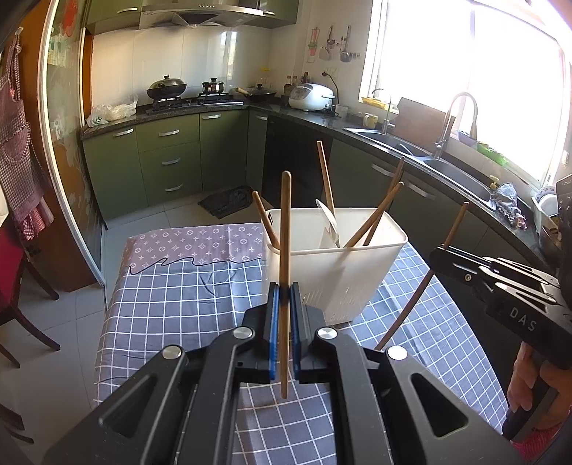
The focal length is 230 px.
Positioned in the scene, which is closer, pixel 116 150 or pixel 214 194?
pixel 116 150

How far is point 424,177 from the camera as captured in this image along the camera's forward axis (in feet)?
2.33

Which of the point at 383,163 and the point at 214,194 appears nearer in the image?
the point at 383,163

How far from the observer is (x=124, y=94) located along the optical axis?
4.065ft

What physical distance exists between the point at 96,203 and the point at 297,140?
152.6 centimetres

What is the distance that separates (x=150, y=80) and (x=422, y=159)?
205.6cm

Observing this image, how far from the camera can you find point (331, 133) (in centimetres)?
101.8

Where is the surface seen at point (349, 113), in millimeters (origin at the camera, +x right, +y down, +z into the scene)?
(472, -885, 1462)

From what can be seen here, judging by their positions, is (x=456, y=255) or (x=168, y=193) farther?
(x=168, y=193)

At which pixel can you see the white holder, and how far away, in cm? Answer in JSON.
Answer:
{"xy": [336, 266], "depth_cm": 19.9}

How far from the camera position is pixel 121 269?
33.2 centimetres

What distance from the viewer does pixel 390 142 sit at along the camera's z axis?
111.8cm

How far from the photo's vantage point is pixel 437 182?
26.40 inches

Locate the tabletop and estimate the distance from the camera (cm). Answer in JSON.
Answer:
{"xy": [175, 306], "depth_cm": 28.8}

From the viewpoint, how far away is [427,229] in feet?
2.49

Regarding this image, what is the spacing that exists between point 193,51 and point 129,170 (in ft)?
3.93

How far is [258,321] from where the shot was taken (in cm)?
8.9

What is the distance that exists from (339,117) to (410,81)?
0.60 metres

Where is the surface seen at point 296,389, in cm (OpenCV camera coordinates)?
(1.4, 18.5, 21.9)
